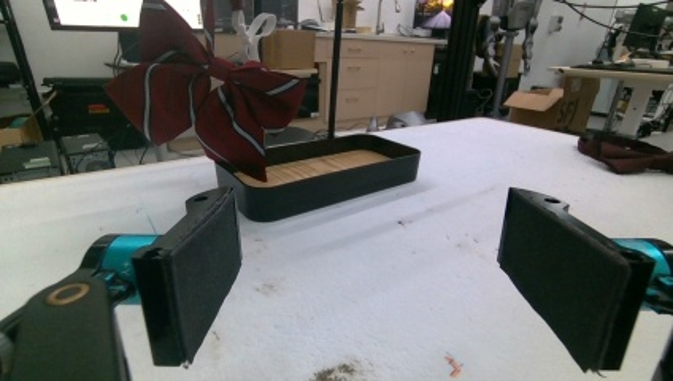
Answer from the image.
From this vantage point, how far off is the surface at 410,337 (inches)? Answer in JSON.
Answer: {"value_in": 6.9}
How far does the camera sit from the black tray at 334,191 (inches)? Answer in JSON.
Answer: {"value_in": 12.0}
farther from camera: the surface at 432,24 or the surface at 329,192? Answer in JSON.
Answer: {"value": "surface at 432,24"}
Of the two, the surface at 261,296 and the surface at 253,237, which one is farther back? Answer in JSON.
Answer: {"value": "surface at 253,237"}
